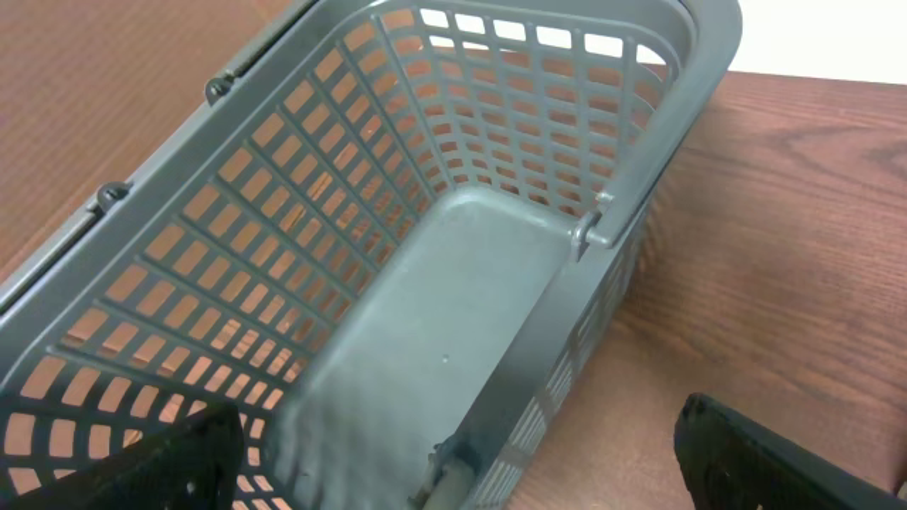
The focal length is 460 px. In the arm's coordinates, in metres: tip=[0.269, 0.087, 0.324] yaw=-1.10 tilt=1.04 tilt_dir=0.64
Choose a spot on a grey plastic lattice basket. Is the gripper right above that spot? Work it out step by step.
Grey plastic lattice basket: at (350, 267)
Where the gripper would land: (508, 461)
Error right in the picture ~ -0.181 m
Error up in the picture ~ 0.208 m
Picture right, in the arm's axes = (cos(yaw), sin(yaw)) = (cos(-1.10), sin(-1.10)) = (0.454, -0.891)
Picture up, in the arm's axes = (-sin(yaw), cos(yaw)) = (0.891, 0.454)
Move = error right * picture right + error up * picture up = -0.181 * (0.454, -0.891) + 0.208 * (0.891, 0.454) = (0.103, 0.256) m
Target = tip + move = (0.269, 0.087) + (0.103, 0.256) = (0.372, 0.343) m
Length of the move = sqrt(0.103**2 + 0.256**2) = 0.276 m
Lined up (within 0.02 m)? 0.276 >= 0.02, so no
